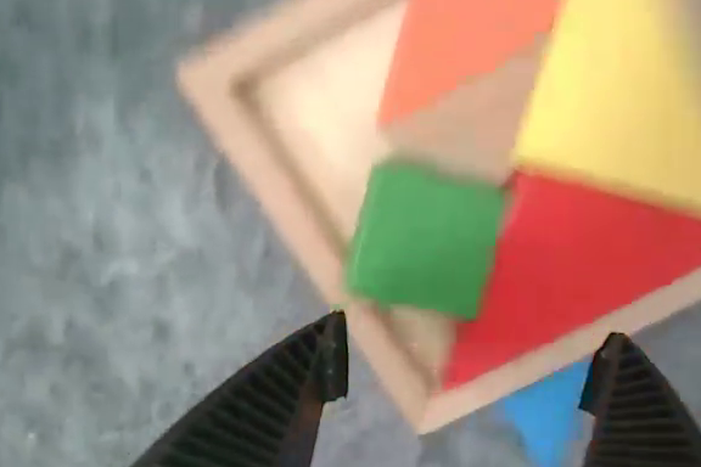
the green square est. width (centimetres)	3.7
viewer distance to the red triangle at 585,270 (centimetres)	14.9
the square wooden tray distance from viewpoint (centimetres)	14.5
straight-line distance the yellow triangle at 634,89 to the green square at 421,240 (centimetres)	6.5
